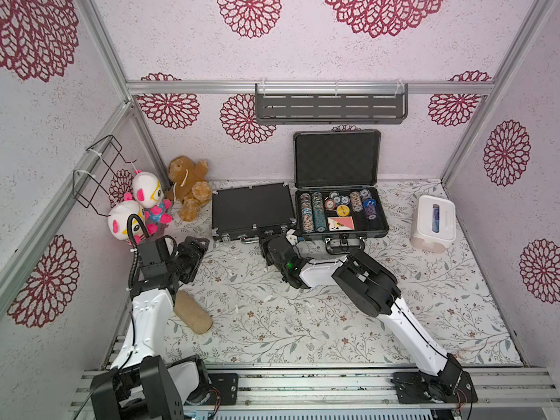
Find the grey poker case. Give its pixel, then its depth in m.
(339, 202), 1.137 m
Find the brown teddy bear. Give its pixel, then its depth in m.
(191, 189), 1.012 m
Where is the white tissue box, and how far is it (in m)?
(436, 230), 0.988 m
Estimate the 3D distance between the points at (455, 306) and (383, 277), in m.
0.43
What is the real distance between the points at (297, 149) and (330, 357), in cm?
69.9
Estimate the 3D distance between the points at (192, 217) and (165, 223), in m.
0.15
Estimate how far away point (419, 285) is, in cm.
94.7
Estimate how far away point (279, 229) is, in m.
1.02
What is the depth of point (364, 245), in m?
1.01
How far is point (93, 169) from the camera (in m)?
0.77
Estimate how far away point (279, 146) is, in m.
1.15
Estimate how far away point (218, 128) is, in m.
1.09
